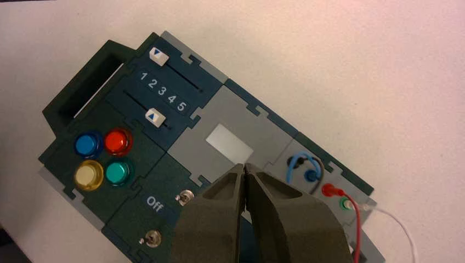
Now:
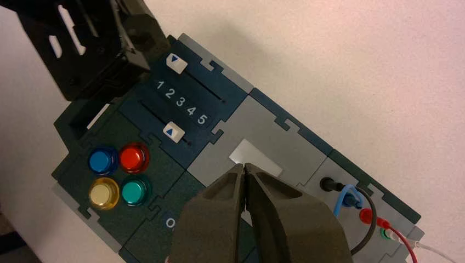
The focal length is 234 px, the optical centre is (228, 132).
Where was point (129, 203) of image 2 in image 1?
[112, 182]
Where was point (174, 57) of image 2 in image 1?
[156, 51]
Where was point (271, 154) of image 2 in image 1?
[243, 137]
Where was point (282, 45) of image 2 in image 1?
[257, 45]
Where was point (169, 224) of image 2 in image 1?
[150, 202]
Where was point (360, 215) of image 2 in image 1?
[322, 189]
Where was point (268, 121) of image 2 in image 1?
[240, 107]
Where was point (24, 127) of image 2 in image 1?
[11, 120]
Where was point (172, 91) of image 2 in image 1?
[154, 81]
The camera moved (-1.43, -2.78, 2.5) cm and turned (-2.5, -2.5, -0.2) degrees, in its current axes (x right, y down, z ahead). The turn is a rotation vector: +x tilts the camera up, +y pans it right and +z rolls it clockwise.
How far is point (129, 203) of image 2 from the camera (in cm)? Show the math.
In image 1: (112, 182)
Lens distortion: small
Corrected for the turn = (112, 182) rotated by (2.5, 2.5, 0.2) degrees = (125, 170)
Parallax in y = 170 - 203 = -33 px
Pixels from centre = 170 - 132 = 38 px
Depth = (focal length * move down - pixels from centre * move ahead) / parallax = (234 * (-2.78) - 38 * 2.5) / (-33) = (-650.52 - 95) / (-33) = -745.52 / (-33) = 22.6 cm
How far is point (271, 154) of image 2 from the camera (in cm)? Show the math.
In image 1: (243, 137)
Lens distortion: small
Corrected for the turn = (243, 137) rotated by (2.5, 2.5, 0.2) degrees = (253, 127)
Parallax in y = 127 - 154 = -27 px
Pixels from centre = 127 - 132 = -5 px
Depth = (focal length * move down - pixels from centre * move ahead) / parallax = (234 * (-2.78) - (-5) * 2.5) / (-27) = (-650.52 - (-12.5)) / (-27) = -638.02 / (-27) = 23.6 cm
